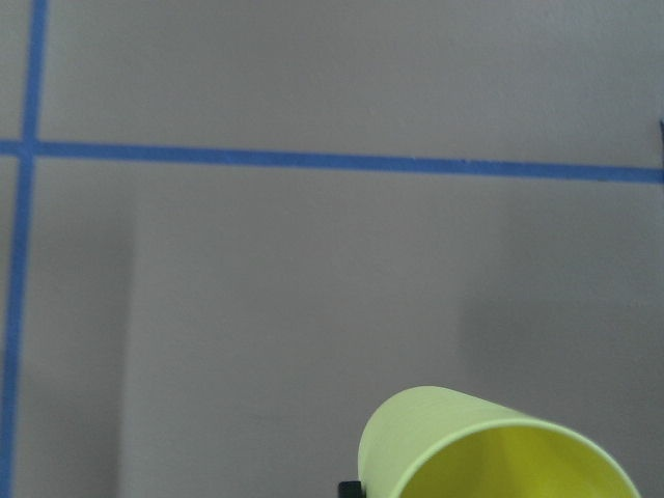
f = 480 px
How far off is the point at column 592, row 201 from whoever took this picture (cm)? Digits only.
32.5
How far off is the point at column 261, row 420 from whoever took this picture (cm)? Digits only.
30.8
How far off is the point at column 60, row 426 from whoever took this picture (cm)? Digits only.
30.5
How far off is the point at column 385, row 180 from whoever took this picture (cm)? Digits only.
32.6
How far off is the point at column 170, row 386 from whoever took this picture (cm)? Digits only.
31.0
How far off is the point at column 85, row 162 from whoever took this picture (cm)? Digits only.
32.6
